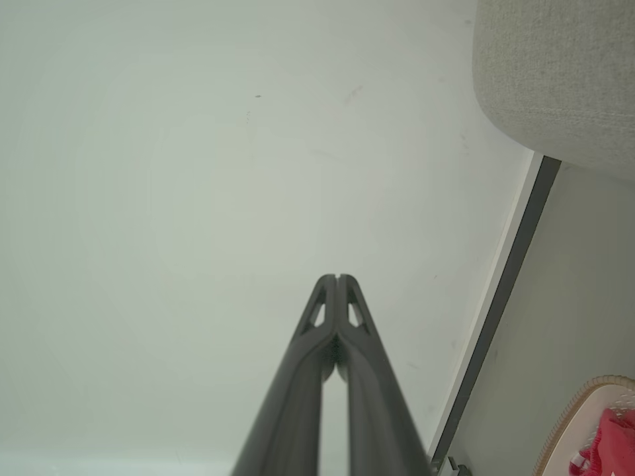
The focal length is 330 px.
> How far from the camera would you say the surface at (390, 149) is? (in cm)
About 62.0 cm.
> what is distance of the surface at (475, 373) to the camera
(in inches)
About 33.2 in.
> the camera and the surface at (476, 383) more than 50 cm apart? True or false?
True.
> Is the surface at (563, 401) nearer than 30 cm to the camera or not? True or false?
False.
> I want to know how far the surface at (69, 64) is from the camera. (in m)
About 0.562 m.
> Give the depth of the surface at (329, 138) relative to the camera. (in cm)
About 61.2 cm.
